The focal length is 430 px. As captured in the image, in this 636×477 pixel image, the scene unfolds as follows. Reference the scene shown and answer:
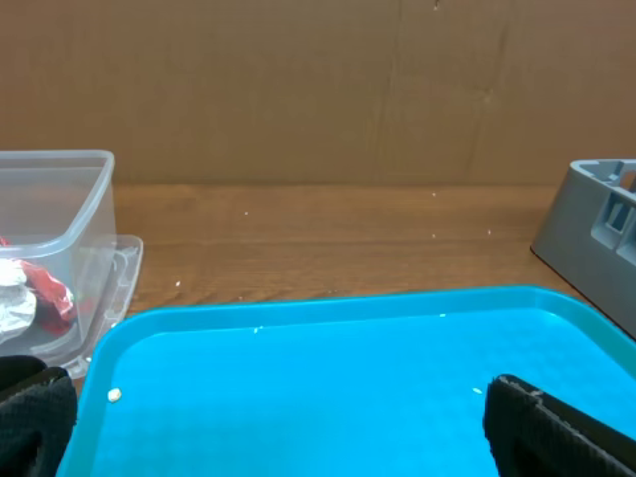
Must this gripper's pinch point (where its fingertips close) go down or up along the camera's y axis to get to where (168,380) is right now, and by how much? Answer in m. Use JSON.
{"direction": "down", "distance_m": 0.067}

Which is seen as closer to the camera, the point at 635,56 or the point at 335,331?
the point at 335,331

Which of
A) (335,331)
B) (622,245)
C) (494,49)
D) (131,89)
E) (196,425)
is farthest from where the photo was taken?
(494,49)

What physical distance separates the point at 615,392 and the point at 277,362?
24.8 centimetres

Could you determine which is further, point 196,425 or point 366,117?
point 366,117

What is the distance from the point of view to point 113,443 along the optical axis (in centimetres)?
25.1

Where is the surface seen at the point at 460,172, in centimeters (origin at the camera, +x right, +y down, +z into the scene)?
(20.9, -9.7, 65.4)

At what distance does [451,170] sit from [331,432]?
0.473 m

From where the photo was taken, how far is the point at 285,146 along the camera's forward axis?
59.2 centimetres

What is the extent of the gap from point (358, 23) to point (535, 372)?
1.407 ft

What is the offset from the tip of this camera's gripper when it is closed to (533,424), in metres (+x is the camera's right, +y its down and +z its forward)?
(0.048, 0.000, -0.013)

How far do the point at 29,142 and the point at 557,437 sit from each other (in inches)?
25.31

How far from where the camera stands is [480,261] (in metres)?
0.479

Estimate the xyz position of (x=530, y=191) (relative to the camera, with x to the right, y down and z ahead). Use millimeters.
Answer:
(313, -70, 662)

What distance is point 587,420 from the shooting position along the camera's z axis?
74mm

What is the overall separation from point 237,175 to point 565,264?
41.0cm

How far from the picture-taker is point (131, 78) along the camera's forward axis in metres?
0.518

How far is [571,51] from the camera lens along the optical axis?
592 millimetres

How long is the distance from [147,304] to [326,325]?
0.516 feet

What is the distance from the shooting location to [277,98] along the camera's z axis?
55.9 cm

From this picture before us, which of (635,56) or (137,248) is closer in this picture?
(137,248)

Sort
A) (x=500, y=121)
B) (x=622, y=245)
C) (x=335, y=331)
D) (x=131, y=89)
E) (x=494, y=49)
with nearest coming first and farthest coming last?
(x=335, y=331) < (x=622, y=245) < (x=131, y=89) < (x=494, y=49) < (x=500, y=121)

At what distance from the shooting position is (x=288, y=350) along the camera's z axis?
1.100ft

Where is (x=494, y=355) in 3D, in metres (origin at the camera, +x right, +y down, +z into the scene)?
(0.139, 0.093, 0.352)

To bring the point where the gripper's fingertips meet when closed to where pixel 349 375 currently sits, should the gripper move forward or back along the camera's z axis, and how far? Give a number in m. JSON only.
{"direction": "forward", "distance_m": 0.224}

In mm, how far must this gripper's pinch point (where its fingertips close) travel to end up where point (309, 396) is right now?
217

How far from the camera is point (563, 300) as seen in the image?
40.4cm
